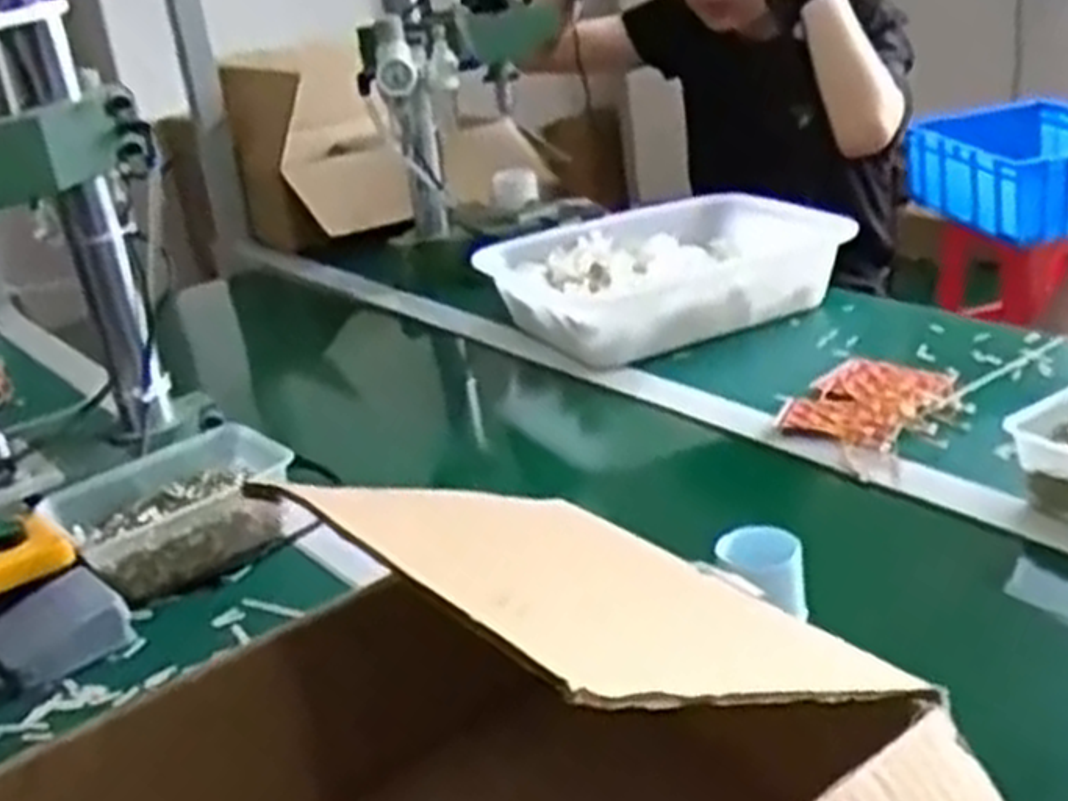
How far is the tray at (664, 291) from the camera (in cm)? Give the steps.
Endpoints: (507, 313), (857, 233)
Physical span ≈ 39.3 cm
Apparent span = sqrt((857 - 507)^2 + (313 - 233)^2) = 359 px
Focal length ≈ 1250 px
Depth = focal length * physical span / apparent span = 1250 * 39.3 / 359 = 136.8 cm
